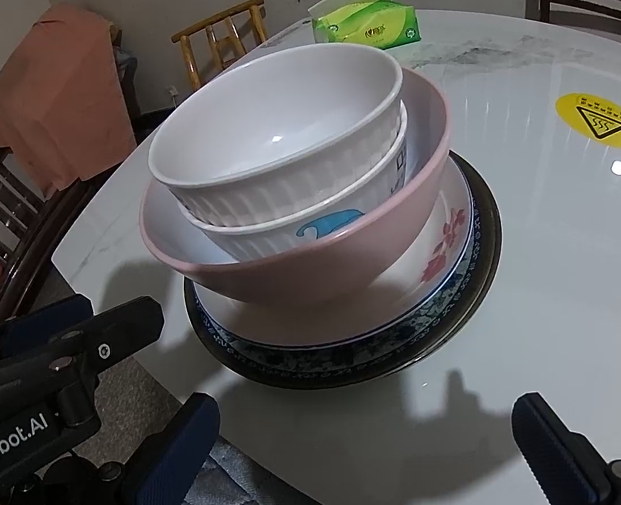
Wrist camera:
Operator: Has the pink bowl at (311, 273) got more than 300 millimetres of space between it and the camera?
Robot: nope
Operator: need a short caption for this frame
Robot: A stack of bowls and plates on a glossy white table, seen from a robot's gripper camera.
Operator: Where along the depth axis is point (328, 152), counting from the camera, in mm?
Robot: approximately 105 millimetres
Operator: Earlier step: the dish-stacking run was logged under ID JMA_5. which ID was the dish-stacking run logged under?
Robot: It was logged under JMA_5.
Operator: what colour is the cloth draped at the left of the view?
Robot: It's a salmon or orange-pink colour.
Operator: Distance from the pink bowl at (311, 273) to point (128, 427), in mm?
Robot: approximately 1191 millimetres
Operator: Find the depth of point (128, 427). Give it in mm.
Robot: approximately 957 millimetres
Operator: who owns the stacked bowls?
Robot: Can't tell from a photo.
